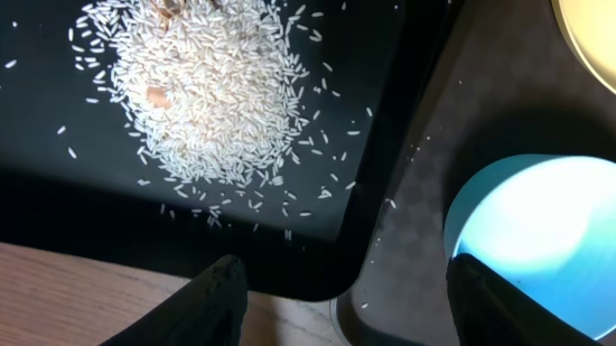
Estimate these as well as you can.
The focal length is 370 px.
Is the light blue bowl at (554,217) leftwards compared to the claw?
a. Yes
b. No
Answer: b.
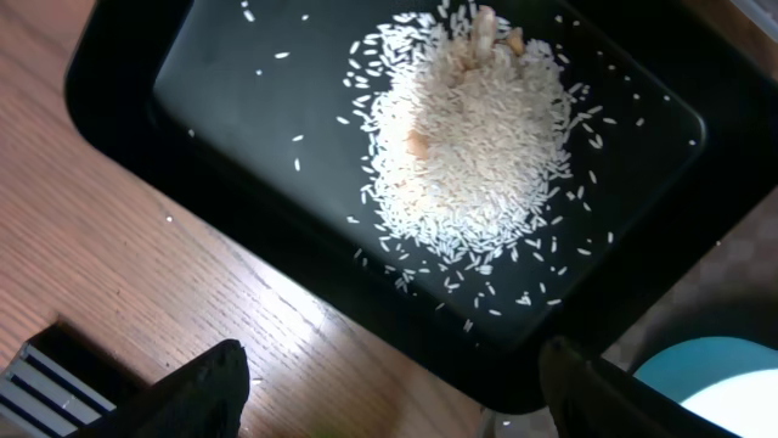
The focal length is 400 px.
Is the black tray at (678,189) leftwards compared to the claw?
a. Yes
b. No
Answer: b.
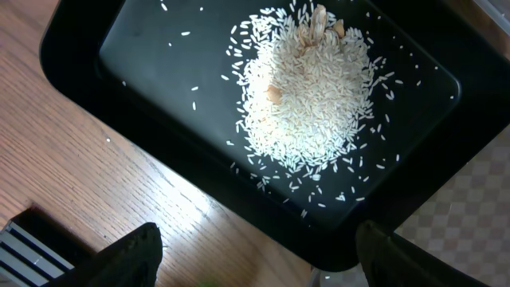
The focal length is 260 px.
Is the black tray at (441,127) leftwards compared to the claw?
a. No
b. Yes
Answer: a.
